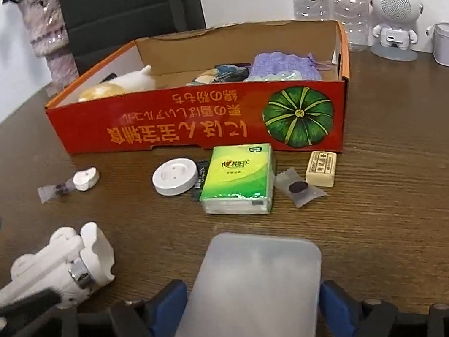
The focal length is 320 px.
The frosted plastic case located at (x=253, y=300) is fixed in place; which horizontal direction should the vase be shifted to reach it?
right
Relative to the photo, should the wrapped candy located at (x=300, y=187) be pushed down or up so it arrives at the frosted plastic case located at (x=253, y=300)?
down
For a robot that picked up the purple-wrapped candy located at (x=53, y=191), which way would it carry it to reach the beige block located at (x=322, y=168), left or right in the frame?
right
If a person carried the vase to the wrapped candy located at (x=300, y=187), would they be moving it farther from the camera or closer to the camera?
closer
